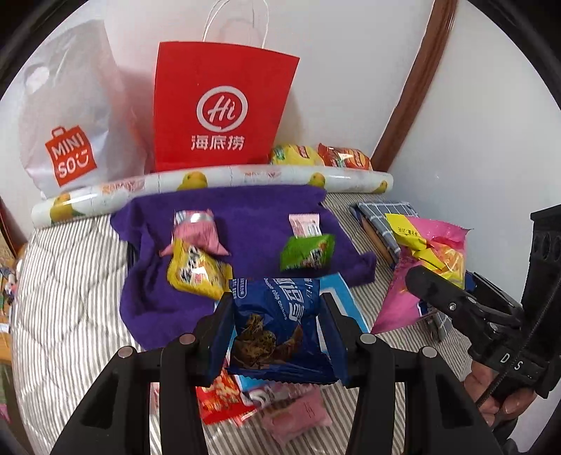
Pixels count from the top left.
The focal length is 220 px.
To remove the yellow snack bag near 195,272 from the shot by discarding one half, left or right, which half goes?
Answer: left
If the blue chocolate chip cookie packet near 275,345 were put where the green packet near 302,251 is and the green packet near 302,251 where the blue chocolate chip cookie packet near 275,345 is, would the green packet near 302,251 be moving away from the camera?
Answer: no
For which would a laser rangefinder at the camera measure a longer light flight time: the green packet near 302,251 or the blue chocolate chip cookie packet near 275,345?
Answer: the green packet
